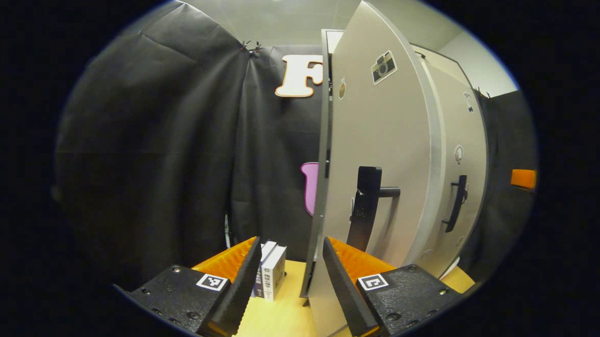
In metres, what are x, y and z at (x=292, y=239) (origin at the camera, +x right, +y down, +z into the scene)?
(-0.036, 0.420, 0.774)

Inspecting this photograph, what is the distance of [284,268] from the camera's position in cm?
61.0

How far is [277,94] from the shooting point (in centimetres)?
67.2

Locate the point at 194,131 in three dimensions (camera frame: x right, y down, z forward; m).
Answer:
(-0.340, -0.139, 0.437)

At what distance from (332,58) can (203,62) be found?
44.1 centimetres

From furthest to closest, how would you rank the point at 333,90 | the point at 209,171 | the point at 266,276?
the point at 209,171 → the point at 266,276 → the point at 333,90

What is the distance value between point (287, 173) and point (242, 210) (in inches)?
11.59

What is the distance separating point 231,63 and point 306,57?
0.368 meters

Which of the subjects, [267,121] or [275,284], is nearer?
[275,284]

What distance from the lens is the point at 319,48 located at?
0.625m

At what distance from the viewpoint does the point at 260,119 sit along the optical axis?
71.0cm

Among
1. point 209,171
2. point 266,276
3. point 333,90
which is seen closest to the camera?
point 333,90

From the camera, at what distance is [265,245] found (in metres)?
0.539

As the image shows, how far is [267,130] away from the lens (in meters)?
0.720

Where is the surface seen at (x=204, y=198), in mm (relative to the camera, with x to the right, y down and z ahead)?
(-350, 126, 517)

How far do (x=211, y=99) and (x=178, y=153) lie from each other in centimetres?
26.4

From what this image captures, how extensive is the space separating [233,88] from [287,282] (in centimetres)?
110.9

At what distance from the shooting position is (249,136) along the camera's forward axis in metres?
0.704

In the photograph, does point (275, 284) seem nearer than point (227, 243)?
Yes

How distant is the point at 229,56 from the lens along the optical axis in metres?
0.516

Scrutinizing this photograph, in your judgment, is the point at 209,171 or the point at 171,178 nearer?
the point at 171,178

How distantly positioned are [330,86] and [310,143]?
391mm

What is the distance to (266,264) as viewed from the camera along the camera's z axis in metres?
0.449
